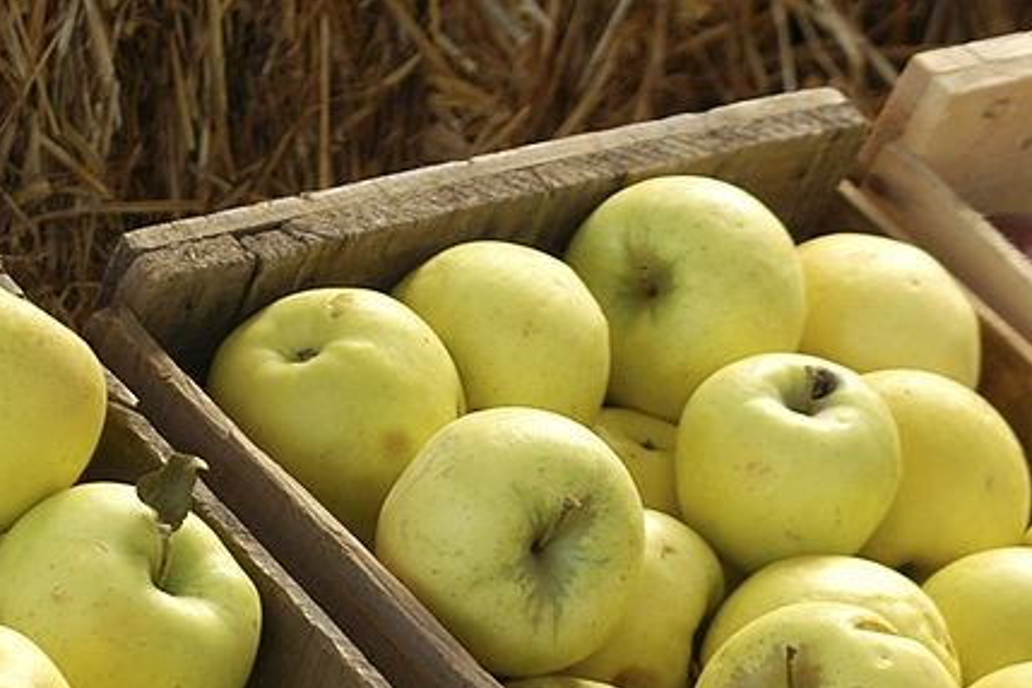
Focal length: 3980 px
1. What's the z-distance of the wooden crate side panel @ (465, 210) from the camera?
1.28 meters
